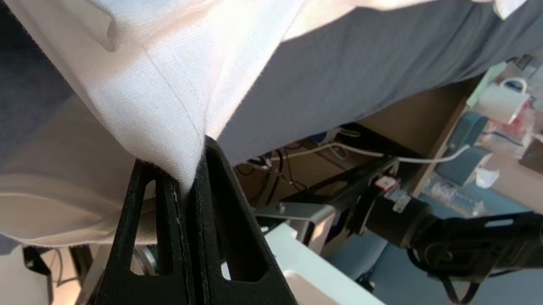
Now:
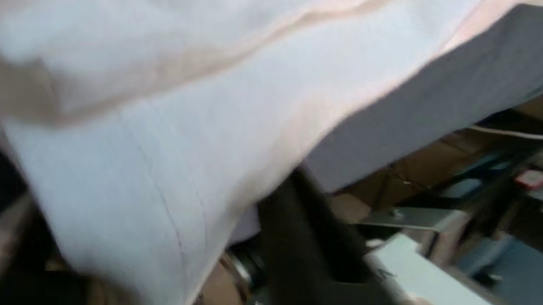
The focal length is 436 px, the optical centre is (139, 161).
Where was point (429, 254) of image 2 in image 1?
[306, 242]
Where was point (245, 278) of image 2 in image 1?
[151, 263]
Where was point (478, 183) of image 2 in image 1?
[345, 184]
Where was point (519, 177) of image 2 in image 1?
[376, 182]
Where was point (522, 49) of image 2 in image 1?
[358, 62]
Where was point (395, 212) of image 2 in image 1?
[280, 206]
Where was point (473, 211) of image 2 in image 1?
[341, 208]
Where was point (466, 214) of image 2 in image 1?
[335, 209]
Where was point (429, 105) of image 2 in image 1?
[290, 98]
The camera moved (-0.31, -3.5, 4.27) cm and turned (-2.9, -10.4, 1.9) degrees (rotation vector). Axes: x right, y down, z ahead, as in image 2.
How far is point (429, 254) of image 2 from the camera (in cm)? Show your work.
Same point in image 1: (306, 242)
Lens distortion: small
Without the rotation = (306, 242) rotated by (2.9, 10.4, -1.9) degrees = (405, 218)
Parallax in y = 218 − 254 = -36 px
Pixels from centre = 218 − 161 = 57 px
Depth = (focal length × move down − pixels from centre × move ahead) / parallax = (436 × (-3.5) − 57 × 4.27) / (-36) = (-1526 − 243.39) / (-36) = -1769.39 / (-36) = 49.1 cm
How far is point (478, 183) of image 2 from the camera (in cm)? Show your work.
Same point in image 1: (345, 184)
Lens distortion: small
Without the rotation = (345, 184) rotated by (2.9, 10.4, -1.9) degrees = (452, 154)
Parallax in y = 154 − 183 = -29 px
Pixels from centre = 154 − 161 = -7 px
Depth = (focal length × move down − pixels from centre × move ahead) / parallax = (436 × (-3.5) − (-7) × 4.27) / (-29) = (-1526 − (-29.89)) / (-29) = -1496.11 / (-29) = 51.6 cm
